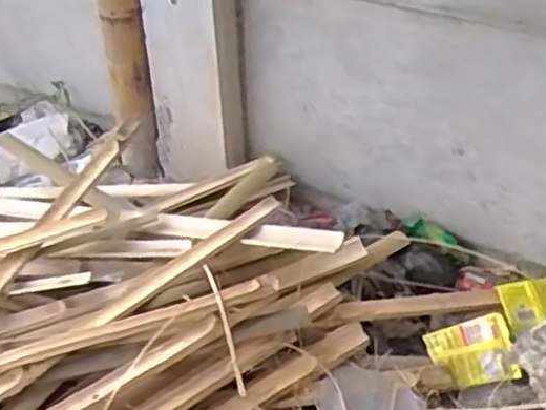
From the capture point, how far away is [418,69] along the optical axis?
1.173 m

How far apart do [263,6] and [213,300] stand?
48.7cm

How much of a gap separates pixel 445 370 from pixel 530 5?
20.99 inches

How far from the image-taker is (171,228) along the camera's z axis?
1195mm

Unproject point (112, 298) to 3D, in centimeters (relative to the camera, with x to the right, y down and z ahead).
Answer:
(-23.7, 13.8, 112.7)

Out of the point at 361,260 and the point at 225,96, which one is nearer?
the point at 361,260

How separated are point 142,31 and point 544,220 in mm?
730

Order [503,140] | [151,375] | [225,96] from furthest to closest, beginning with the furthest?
1. [225,96]
2. [503,140]
3. [151,375]

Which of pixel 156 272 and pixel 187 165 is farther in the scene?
pixel 187 165

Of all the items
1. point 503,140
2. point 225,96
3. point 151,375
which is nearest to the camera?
point 151,375

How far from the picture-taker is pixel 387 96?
4.008ft

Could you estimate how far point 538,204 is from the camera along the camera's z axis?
1180 mm

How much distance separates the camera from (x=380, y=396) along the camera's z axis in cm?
106.2

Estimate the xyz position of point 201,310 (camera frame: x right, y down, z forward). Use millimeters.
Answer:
(-98, 144, 1038)

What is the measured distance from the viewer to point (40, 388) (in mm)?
1019

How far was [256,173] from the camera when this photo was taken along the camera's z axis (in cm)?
132.2

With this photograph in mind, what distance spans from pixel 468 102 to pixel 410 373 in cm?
41.3

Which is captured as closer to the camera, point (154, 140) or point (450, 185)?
point (450, 185)

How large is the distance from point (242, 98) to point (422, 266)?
0.433 m

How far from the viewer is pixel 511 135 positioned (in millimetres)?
1133

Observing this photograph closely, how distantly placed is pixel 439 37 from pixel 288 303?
0.455 metres

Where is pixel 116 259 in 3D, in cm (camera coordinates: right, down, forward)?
(-24.0, 8.3, 116.5)

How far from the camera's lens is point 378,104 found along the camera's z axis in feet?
4.064
